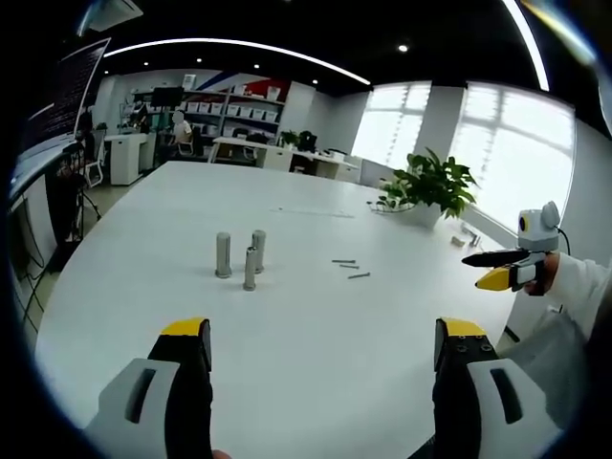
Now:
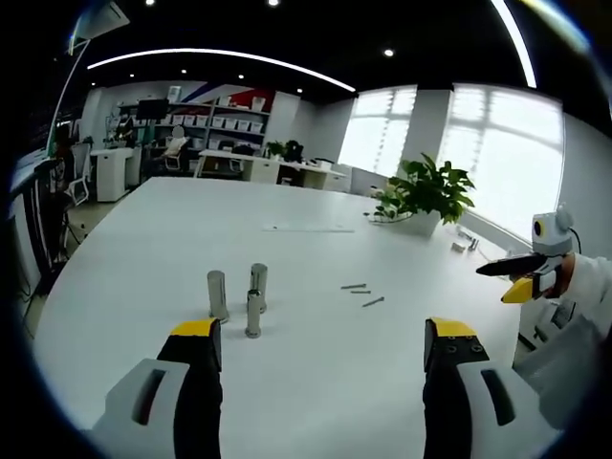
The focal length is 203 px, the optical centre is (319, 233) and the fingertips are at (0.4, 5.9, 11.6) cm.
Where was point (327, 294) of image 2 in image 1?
[321, 265]
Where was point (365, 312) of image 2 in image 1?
[352, 283]
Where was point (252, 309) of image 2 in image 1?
[250, 264]
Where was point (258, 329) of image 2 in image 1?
[254, 284]
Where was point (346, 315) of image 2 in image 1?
[336, 284]
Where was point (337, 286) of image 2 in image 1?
[328, 259]
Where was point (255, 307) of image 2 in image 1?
[252, 263]
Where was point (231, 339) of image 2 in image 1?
[231, 291]
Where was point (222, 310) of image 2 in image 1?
[226, 268]
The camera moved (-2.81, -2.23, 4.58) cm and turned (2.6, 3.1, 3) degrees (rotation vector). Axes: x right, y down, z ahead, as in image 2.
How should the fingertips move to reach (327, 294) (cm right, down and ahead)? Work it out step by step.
Same point in image 1: (321, 265)
Lens distortion: too large to triangulate
Depth: about 31.0 cm
Right of the camera: about 1.3 cm
Down from the camera: about 9.7 cm
From the fingertips = (right, down, depth) - fingertips = (1.3, 9.7, 31.0) - (0.4, 5.9, 11.6) = (0.9, 3.8, 19.4) cm
Between the fingers? no
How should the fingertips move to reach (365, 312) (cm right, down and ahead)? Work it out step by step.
Same point in image 1: (352, 283)
Lens distortion: too large to triangulate
Depth: about 28.6 cm
Right of the camera: about 7.1 cm
Down from the camera: about 12.1 cm
From the fingertips = (right, down, depth) - fingertips = (7.1, 12.1, 28.6) - (0.4, 5.9, 11.6) = (6.7, 6.2, 17.0) cm
Between the fingers? no
